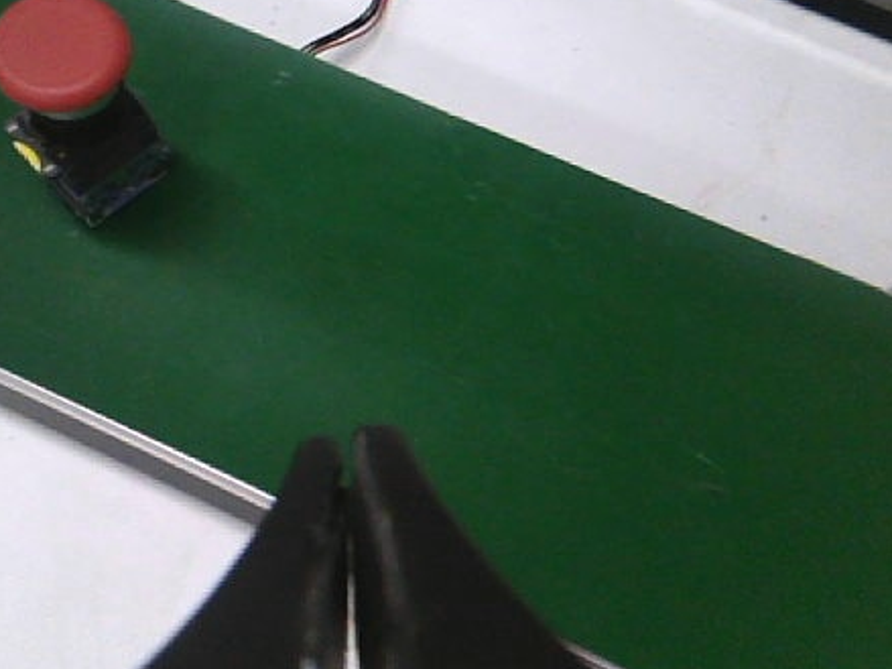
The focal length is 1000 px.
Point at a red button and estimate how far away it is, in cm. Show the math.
Position in the image: (57, 47)
Edges: (11, 99), (106, 4)
Apparent size = √((106 − 11)² + (99 − 4)²) = 134 px
Actual size ≈ 3.6 cm
Depth = focal length × actual size / apparent size = 1000 × 3.6 / 134 = 26.9 cm
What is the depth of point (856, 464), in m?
0.310
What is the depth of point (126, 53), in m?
0.269
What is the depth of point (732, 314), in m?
0.328
